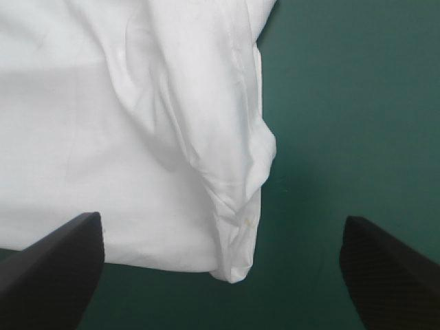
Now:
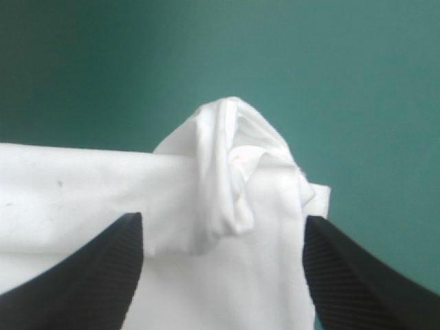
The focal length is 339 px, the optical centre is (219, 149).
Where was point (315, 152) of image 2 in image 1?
out of view
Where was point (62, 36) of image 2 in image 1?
out of view
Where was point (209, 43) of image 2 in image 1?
out of view
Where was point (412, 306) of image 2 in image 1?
on the gripper
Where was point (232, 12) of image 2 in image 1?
out of view
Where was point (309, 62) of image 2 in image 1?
out of view
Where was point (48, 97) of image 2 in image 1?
out of view
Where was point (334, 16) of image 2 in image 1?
out of view
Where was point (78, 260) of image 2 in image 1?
on the gripper
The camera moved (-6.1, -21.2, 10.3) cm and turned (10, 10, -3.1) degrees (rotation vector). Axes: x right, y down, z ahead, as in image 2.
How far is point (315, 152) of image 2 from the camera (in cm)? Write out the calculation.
Match in image 1: out of view, so can't triangulate
Depth by eye ≈ 19.8 cm
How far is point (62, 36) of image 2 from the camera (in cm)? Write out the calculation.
Match in image 1: out of view, so can't triangulate
Depth by eye ≈ 20.1 cm
